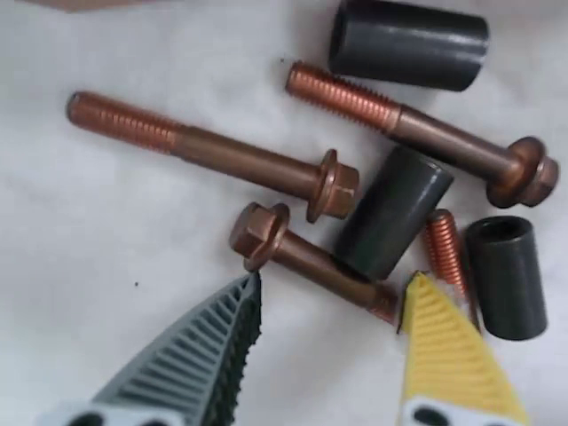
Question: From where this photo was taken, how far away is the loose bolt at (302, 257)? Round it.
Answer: Roughly 13 cm

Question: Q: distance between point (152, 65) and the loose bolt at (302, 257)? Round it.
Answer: Roughly 7 cm

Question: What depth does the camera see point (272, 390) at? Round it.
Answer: Roughly 15 cm

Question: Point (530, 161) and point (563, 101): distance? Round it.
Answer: Roughly 2 cm

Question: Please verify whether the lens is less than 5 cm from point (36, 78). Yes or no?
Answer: No

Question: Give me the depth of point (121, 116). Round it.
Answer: Roughly 12 cm

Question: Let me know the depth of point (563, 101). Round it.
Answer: Roughly 12 cm

